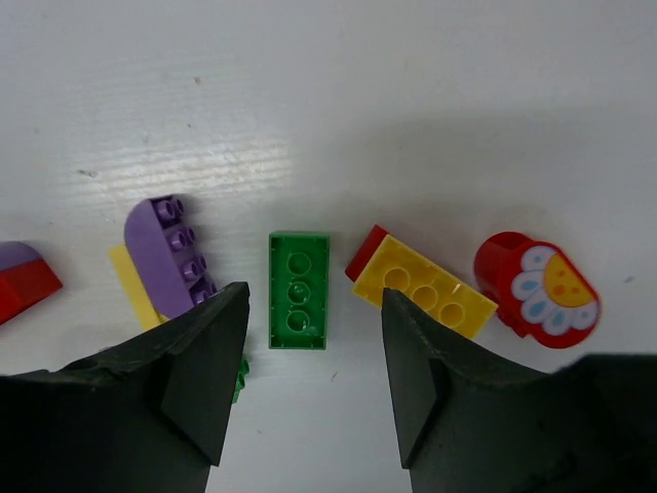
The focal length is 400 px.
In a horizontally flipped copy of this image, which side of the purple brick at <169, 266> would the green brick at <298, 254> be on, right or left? Left.
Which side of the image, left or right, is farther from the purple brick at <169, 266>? Right.
